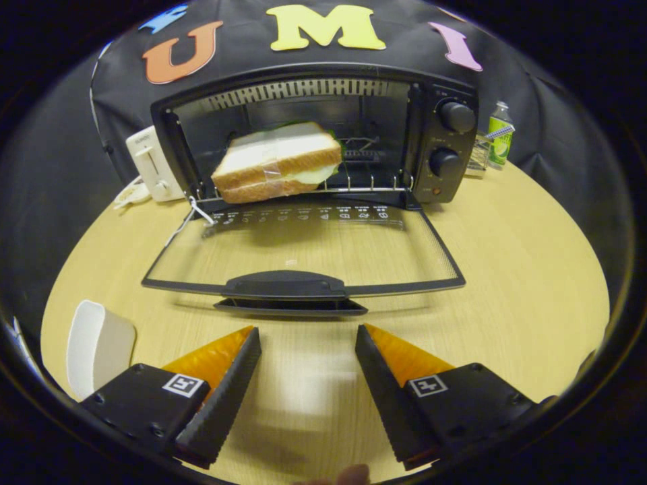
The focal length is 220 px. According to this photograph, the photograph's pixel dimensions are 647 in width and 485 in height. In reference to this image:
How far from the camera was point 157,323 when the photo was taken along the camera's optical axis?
0.149 metres

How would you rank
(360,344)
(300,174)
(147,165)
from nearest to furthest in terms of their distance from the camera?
(360,344) < (300,174) < (147,165)

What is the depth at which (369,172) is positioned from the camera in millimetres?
278

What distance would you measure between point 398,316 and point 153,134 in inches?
15.87

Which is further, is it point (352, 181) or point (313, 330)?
point (352, 181)

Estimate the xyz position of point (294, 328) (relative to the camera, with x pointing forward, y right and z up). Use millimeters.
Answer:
(158, -22, -78)

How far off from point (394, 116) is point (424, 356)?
0.852ft

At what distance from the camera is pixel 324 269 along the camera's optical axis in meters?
0.194

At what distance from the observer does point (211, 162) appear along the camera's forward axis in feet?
0.800

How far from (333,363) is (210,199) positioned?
0.824 feet

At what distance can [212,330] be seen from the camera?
15.2cm

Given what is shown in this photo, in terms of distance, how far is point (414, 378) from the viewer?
0.243ft

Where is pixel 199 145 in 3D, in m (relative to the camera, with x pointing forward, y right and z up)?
(0.215, -0.155, 0.143)

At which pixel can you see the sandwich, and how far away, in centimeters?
(276, 170), 16.8 centimeters

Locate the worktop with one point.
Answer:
(521, 283)

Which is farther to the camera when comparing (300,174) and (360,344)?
(300,174)

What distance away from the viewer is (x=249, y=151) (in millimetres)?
182

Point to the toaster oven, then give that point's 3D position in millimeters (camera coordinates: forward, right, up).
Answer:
[315, 135], at (186, -6, 119)

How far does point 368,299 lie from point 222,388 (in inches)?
5.47

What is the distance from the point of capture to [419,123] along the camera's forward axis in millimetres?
165
